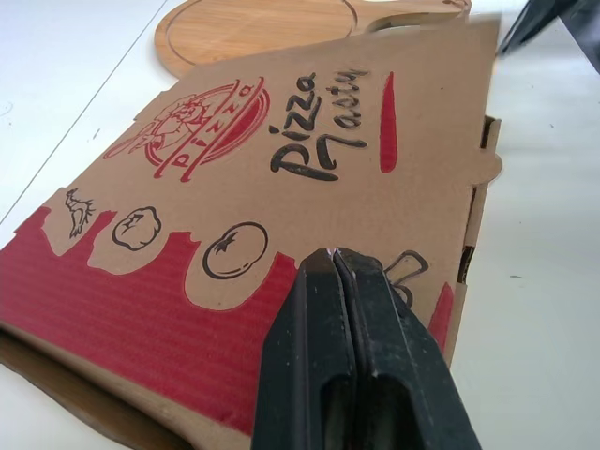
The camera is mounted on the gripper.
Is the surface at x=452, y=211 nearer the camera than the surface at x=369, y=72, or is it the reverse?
The surface at x=452, y=211.
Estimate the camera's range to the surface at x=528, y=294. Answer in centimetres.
About 17.8cm.
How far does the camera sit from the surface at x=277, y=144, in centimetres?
About 15.5cm.
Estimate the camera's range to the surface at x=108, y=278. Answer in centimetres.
About 13.2cm.
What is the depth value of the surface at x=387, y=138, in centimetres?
About 13.9cm.
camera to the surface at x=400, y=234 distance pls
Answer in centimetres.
About 10.9cm.
